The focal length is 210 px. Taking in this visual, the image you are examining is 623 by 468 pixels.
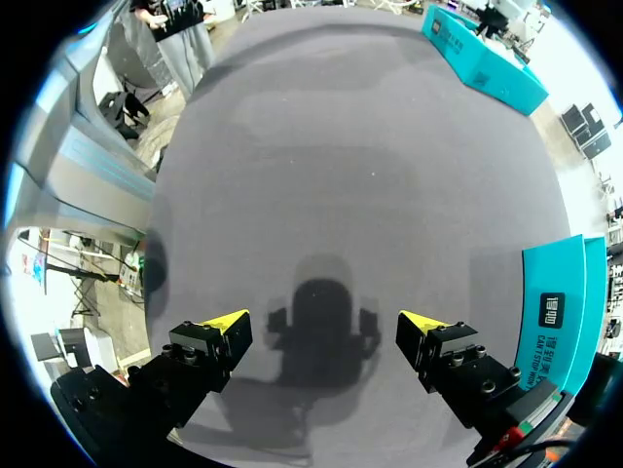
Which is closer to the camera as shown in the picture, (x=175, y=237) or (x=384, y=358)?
(x=384, y=358)

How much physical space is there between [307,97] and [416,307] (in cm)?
35.9

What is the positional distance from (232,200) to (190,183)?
0.294 ft

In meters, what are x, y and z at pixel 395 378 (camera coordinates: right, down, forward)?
(0.091, 0.179, 0.209)

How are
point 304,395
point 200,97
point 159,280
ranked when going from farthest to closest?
point 200,97
point 159,280
point 304,395

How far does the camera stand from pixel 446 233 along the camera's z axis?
241 millimetres

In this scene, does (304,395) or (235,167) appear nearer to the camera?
(304,395)

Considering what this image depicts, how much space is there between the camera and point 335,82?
292 millimetres

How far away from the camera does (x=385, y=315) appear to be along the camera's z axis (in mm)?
225

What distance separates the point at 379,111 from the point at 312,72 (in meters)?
0.162

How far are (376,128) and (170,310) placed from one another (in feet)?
1.344

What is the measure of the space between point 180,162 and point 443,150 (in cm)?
43.4

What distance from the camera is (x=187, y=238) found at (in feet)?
0.796

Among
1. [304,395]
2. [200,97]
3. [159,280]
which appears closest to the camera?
[304,395]

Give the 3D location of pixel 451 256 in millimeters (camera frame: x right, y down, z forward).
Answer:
(168, 23, 236)

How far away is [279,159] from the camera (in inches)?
10.30

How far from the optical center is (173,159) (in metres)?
0.268

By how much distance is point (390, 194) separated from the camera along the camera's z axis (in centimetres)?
25.1

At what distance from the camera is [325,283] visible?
9.15 inches

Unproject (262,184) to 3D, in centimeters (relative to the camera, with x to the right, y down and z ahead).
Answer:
(-8.3, -7.3, 25.5)

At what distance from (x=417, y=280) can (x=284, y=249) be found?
0.166 m

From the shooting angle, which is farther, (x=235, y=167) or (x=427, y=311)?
(x=235, y=167)

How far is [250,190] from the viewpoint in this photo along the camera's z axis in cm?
25.4
